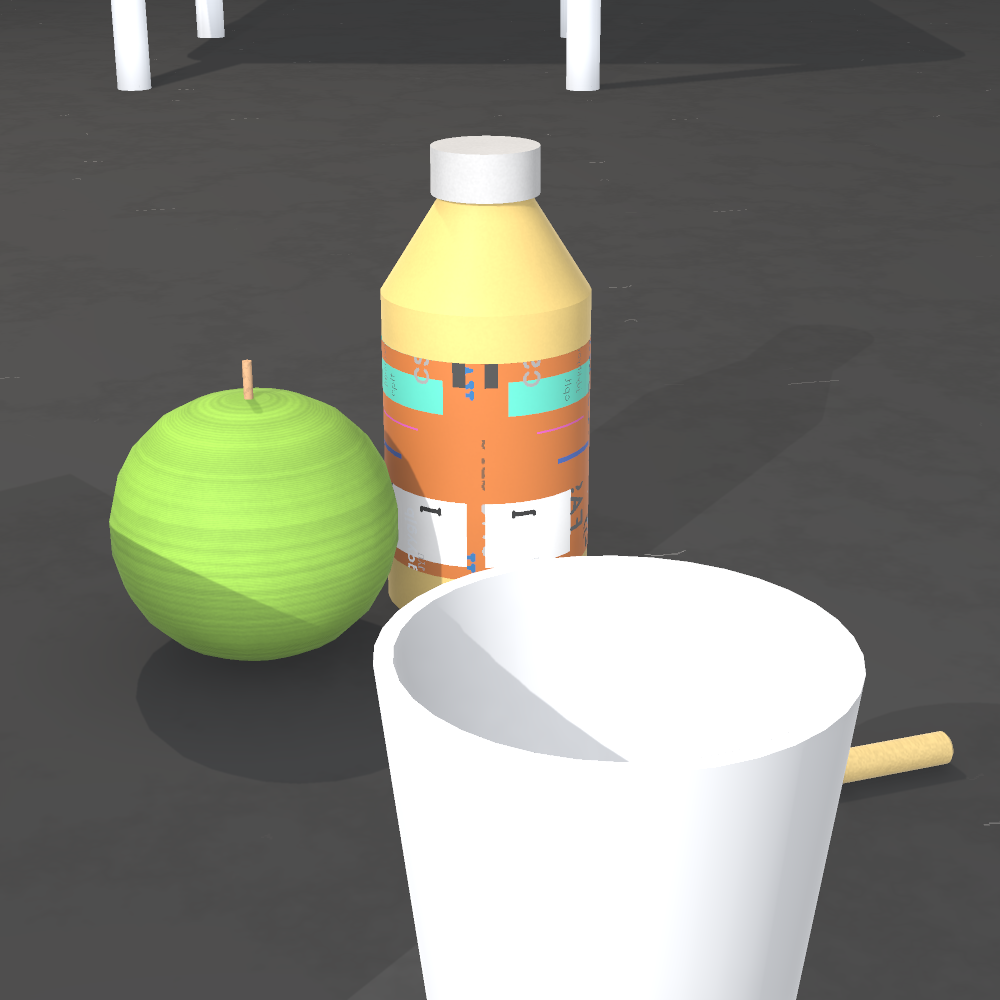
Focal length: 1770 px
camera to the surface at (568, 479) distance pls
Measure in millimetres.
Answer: 494
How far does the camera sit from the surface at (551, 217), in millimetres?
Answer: 1014
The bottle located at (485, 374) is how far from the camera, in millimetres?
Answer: 472
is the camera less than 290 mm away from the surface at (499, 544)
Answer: No.
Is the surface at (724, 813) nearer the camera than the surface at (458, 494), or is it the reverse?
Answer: surface at (724, 813)
